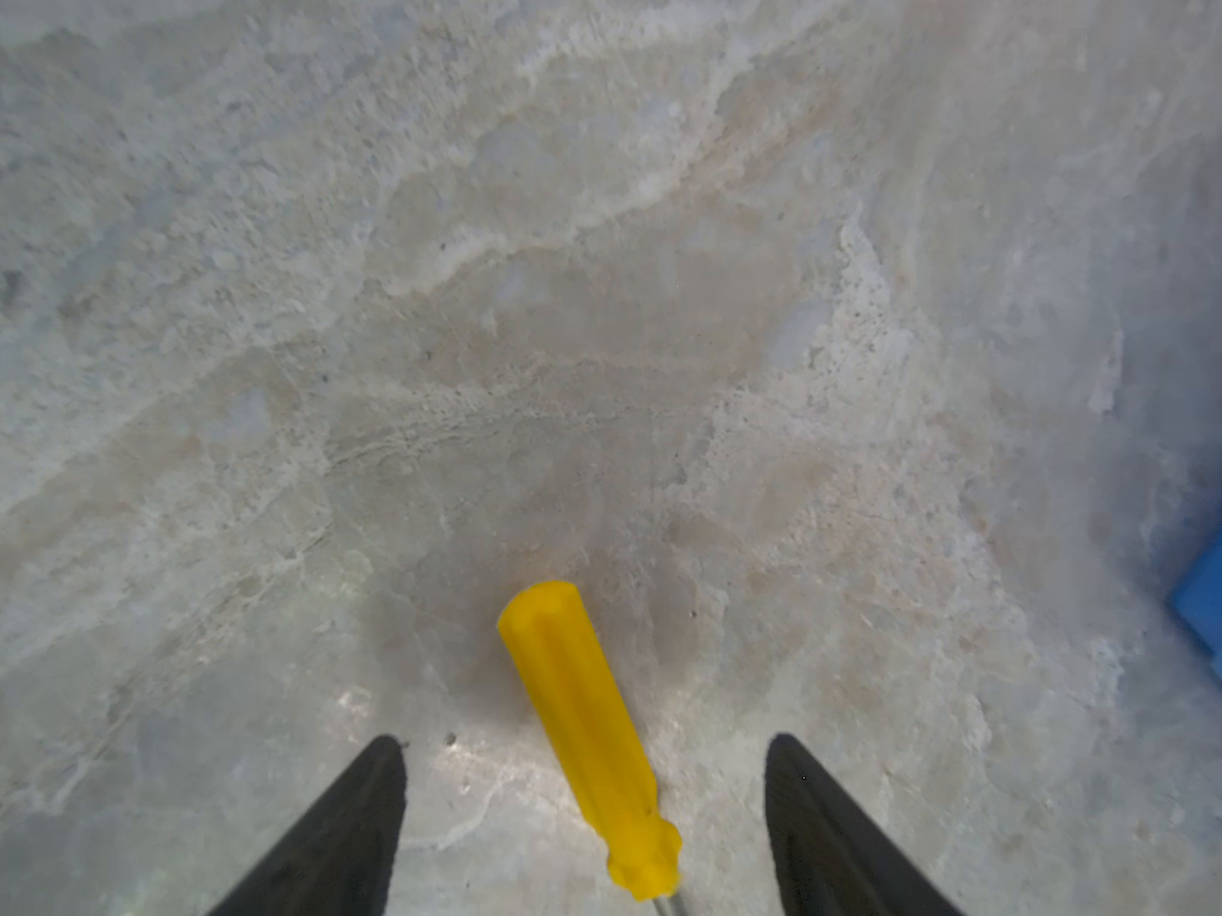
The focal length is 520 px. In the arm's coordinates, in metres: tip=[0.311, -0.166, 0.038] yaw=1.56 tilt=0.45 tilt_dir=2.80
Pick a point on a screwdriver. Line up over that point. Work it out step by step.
Screwdriver: at (548, 633)
Going straight down, the gripper lands at: (573, 729)
Gap right in the image ≈ -0.005 m
Gap up in the image ≈ 0.020 m
Image right, in the arm's axes = (cos(yaw), sin(yaw)) = (cos(1.56), sin(1.56)) = (0.011, 1.000)
Image up, in the arm's axes = (-sin(yaw), cos(yaw)) = (-1.000, 0.011)
Move = gap right × image right + gap up × image up = -0.005 × (0.011, 1.000) + 0.020 × (-1.000, 0.011) = (-0.020, -0.005) m
Target = tip + move = (0.311, -0.166) + (-0.020, -0.005) = (0.291, -0.171) m
Distance to move = √((-0.020)² + (-0.005)²) = 0.021 m
Lined up before the move (within 0.02 m)? 0.021 ≥ 0.02, so no
